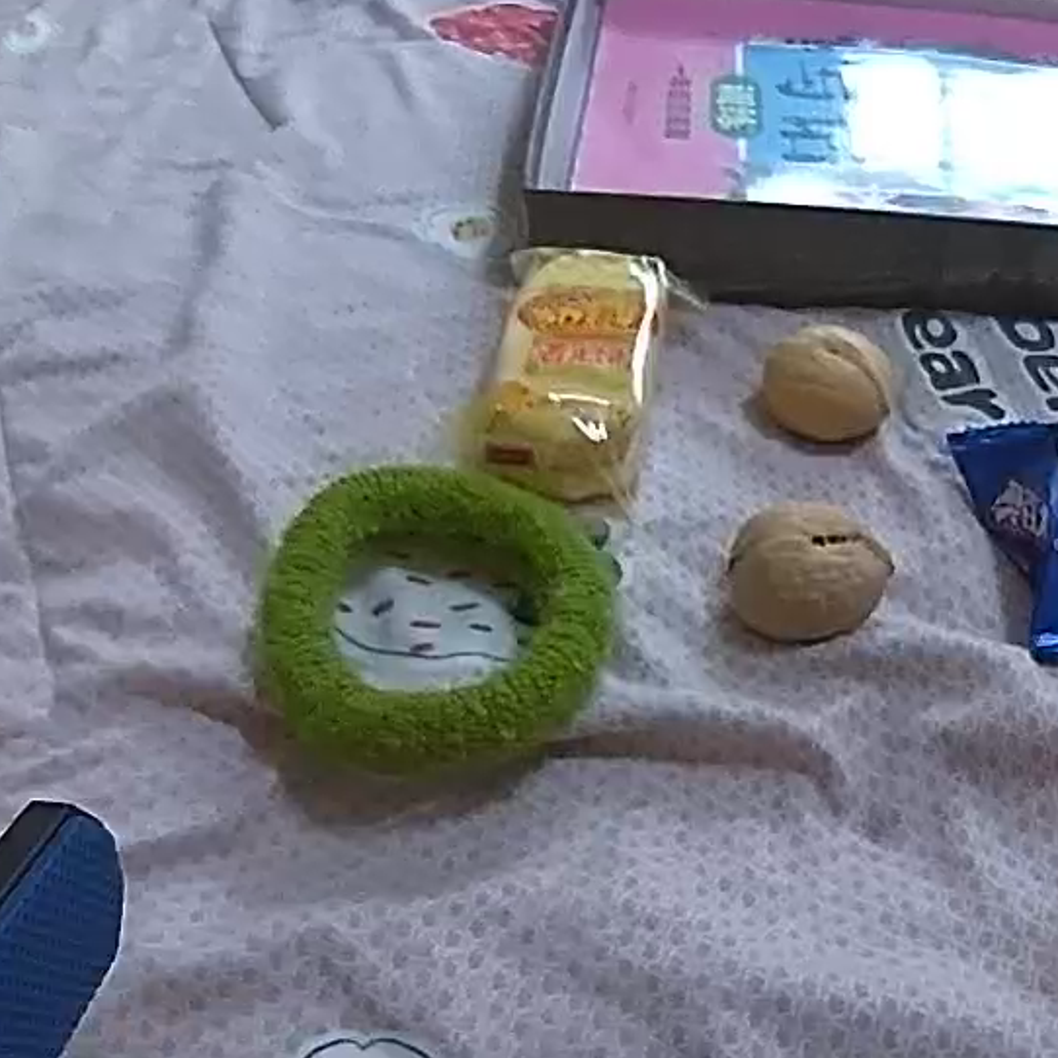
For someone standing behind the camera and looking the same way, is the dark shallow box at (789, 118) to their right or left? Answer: Right.
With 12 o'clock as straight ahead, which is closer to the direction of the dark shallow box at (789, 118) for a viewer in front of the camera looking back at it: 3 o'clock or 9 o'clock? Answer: 9 o'clock.
